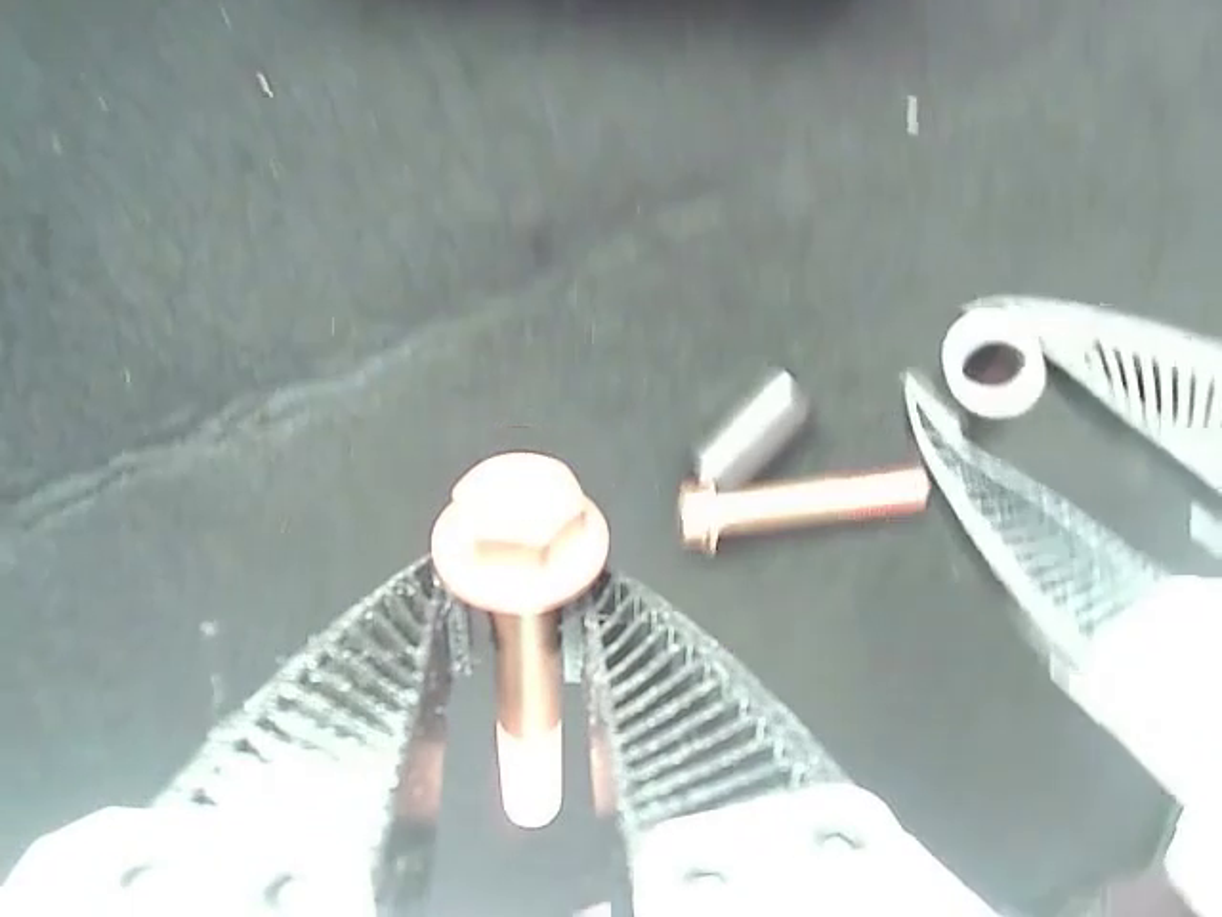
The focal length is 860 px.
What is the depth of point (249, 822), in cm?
7.9
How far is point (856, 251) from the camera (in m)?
0.254
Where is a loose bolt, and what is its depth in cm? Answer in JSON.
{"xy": [804, 505], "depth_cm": 26.3}
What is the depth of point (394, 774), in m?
0.087
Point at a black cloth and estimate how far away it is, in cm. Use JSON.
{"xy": [285, 247], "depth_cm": 27.1}
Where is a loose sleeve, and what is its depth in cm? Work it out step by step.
Location: (749, 423)
Opposite edges: (705, 484), (799, 387)
Span in the image = sqrt((799 - 705)**2 + (484 - 387)**2) = 135 px
Physical span ~ 4.1 cm
Depth = focal length * physical span / span in the image = 860 * 4.1 / 135 = 26.1 cm
